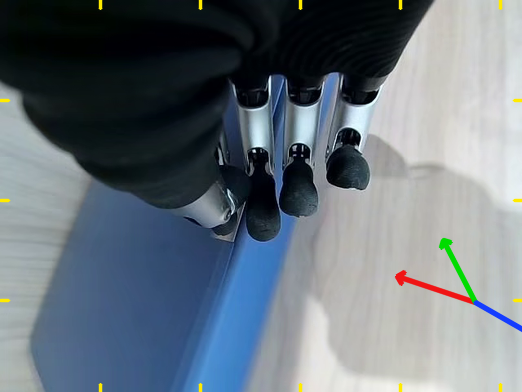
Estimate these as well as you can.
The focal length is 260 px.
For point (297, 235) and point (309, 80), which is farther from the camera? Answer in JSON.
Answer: {"value": "point (297, 235)"}
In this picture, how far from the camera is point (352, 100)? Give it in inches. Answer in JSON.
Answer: {"value_in": 4.2}
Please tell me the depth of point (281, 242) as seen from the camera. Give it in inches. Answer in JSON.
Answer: {"value_in": 7.2}
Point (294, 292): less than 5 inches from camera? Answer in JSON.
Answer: {"value": false}
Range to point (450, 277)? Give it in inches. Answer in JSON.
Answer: {"value_in": 5.5}
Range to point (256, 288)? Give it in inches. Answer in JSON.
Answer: {"value_in": 6.3}
